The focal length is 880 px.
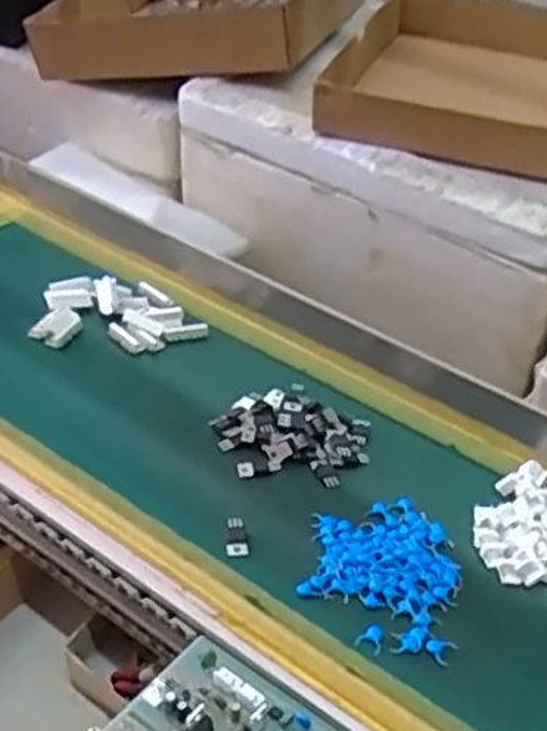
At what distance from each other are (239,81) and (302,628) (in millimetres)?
450

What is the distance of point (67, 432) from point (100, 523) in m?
0.095

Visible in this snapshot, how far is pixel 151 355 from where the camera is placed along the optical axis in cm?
55.2

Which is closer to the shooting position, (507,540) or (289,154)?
(507,540)

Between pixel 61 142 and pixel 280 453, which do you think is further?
pixel 61 142

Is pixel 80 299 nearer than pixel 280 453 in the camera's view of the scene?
No

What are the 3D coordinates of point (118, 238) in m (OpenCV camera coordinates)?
(-0.111, -0.090, 0.648)

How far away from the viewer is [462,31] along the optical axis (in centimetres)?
72.5

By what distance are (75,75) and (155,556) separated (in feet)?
1.529

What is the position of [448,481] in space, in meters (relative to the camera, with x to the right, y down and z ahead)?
(0.095, 0.063, 0.474)

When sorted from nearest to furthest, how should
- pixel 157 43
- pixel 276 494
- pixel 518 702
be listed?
pixel 518 702 < pixel 276 494 < pixel 157 43

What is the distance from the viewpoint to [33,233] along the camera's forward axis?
65.7cm

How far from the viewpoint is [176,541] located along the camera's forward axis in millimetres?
422

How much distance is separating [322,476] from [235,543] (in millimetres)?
67

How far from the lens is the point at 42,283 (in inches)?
23.43

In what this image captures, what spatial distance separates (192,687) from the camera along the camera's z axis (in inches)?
14.74

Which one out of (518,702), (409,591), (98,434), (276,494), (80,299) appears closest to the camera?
(518,702)

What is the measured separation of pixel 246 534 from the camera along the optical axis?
16.95 inches

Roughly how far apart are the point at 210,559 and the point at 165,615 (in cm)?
3.4

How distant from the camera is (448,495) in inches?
18.22

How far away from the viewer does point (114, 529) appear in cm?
43.3

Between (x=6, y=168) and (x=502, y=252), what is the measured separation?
0.371 metres

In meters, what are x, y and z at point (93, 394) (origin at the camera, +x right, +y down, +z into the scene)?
(-0.108, 0.018, 0.531)
